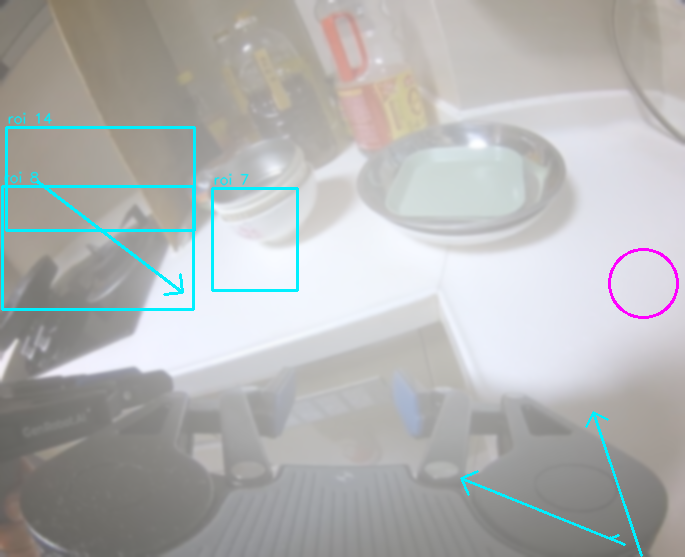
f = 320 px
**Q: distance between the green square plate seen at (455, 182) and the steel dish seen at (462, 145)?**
~6.5 cm

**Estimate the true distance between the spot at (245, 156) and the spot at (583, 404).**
~42.9 cm

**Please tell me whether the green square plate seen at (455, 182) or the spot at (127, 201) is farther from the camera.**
the spot at (127, 201)

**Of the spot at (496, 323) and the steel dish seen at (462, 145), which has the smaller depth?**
the spot at (496, 323)

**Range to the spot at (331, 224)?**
~38.6 cm

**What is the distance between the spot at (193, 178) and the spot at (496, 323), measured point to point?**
~47.6 cm

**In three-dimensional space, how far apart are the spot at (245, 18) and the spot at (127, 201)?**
~63.2 cm

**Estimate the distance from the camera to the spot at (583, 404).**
~15.8 cm

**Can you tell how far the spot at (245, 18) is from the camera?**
~36.2 cm

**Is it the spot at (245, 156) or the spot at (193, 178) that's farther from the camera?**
the spot at (193, 178)

